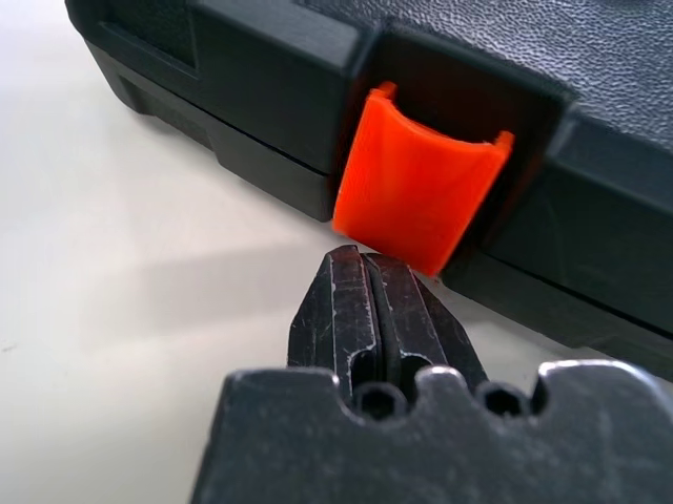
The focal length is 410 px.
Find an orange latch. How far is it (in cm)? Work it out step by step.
Pixel: (417, 191)
Edge pixels: (349, 154), (479, 208)
Size in the image = √((479 - 349)² + (208 - 154)²) = 141 px
Physical size ≈ 2.7 cm
Depth = focal length · physical size / size in the image = 410 · 2.7 / 141 = 7.9 cm
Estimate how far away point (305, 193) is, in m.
0.105
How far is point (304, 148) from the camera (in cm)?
9.0
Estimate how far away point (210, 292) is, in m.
0.115
